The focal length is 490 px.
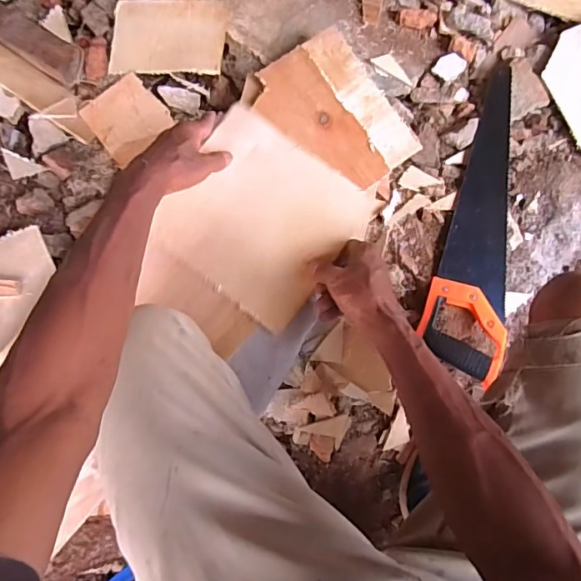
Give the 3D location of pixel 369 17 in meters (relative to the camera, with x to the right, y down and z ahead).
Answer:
(0.122, -0.416, 0.712)

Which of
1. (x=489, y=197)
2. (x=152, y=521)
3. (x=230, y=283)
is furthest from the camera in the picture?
(x=489, y=197)

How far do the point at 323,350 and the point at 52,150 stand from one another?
18.68 inches

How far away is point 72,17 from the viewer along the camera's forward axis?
737 mm

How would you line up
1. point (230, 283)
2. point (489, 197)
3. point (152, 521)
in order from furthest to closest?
point (489, 197), point (230, 283), point (152, 521)

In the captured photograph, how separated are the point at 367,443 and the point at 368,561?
0.27m

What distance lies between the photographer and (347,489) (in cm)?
69.9

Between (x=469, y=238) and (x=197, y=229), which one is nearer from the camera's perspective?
(x=197, y=229)

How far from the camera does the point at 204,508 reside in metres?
0.43

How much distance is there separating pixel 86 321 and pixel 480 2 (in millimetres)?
715

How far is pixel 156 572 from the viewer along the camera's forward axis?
0.44 metres

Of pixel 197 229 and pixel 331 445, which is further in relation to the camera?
pixel 331 445

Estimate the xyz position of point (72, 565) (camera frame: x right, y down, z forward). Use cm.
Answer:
(-30.3, 38.5, 72.8)

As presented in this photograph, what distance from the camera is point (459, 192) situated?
67.6cm

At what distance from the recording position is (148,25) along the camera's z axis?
0.70 meters

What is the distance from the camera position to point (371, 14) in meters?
0.71

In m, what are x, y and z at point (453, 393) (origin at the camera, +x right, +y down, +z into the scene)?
(0.141, 0.087, 0.410)

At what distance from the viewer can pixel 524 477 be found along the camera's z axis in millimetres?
349

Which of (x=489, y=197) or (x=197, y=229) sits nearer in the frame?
(x=197, y=229)

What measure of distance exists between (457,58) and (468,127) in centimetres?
10.7

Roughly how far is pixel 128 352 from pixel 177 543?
0.17 meters

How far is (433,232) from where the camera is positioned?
0.68m

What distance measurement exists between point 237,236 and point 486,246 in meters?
0.35
